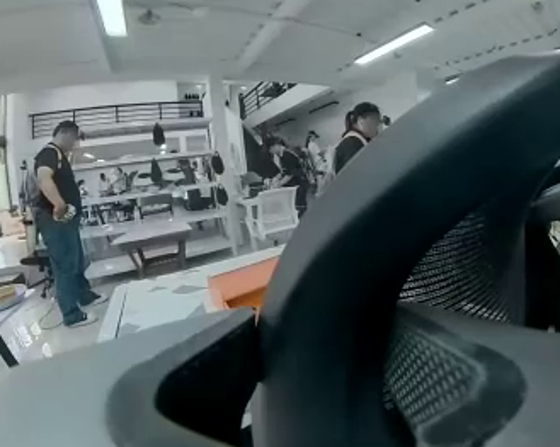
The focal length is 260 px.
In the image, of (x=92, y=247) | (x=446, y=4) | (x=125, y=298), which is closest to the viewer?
(x=125, y=298)

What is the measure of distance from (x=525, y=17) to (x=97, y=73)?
19.862 ft

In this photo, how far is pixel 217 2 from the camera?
1.99 m

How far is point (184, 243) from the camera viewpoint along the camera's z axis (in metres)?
2.45

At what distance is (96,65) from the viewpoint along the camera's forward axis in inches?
109.41

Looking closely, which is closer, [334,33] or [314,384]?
[314,384]

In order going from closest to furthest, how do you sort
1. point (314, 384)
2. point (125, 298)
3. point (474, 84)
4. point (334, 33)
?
point (474, 84)
point (314, 384)
point (125, 298)
point (334, 33)

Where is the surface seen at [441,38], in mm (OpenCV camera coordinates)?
(2417, -2739, 2762)

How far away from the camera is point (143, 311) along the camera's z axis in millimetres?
710

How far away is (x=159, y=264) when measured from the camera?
2558 millimetres

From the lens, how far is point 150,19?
1.68 m

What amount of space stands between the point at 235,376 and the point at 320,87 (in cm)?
516.6

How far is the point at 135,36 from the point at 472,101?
363.0cm

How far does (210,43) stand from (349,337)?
3784 mm

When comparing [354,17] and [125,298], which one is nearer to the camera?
[125,298]

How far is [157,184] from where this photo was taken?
3043mm

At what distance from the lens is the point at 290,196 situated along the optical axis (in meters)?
2.89

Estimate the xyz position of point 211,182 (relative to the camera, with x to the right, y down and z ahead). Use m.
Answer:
(-0.914, -0.525, 3.383)

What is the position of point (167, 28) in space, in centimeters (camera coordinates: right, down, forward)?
(-137.0, -216.3, 233.5)

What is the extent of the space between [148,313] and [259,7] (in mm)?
2933

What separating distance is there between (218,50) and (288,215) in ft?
8.26

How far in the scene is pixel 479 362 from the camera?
0.06 meters

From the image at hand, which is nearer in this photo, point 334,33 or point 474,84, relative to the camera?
point 474,84
